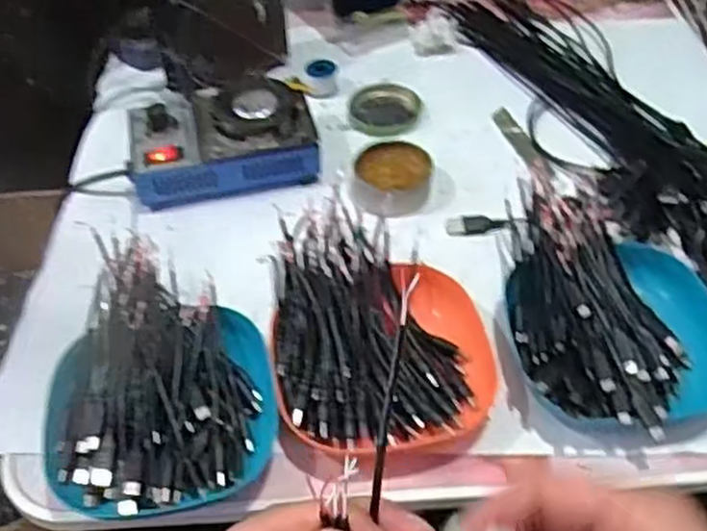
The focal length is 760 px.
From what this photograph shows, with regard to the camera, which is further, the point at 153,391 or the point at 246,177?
the point at 246,177

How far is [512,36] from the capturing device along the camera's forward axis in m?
0.767

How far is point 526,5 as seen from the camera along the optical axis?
0.792 m

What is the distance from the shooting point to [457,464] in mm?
469

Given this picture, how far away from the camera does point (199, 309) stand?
1.667 ft

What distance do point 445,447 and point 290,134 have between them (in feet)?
0.956

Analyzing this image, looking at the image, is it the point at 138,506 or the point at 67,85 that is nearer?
the point at 138,506

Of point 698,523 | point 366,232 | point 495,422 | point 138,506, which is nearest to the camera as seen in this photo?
point 698,523

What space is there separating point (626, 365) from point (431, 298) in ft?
0.458

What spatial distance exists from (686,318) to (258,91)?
36.3cm

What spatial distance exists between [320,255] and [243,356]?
86 mm

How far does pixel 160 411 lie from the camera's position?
1.527 feet

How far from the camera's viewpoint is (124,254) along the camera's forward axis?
51.9cm

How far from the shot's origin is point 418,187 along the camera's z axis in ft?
1.998

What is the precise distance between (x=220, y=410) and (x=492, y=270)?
224mm

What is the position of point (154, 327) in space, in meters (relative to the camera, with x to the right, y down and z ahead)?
(-0.129, 0.040, 0.494)

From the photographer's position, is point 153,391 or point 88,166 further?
point 88,166

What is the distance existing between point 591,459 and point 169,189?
37.1 cm

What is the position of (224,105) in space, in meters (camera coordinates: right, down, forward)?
(-0.105, -0.130, 0.618)

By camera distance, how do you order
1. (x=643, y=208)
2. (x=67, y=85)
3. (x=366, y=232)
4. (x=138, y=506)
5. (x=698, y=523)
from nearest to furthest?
(x=698, y=523) → (x=138, y=506) → (x=366, y=232) → (x=643, y=208) → (x=67, y=85)

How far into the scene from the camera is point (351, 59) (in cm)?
75.1

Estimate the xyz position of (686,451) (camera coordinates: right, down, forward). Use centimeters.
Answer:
(20.3, 11.4, 47.1)

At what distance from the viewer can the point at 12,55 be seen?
2.695ft
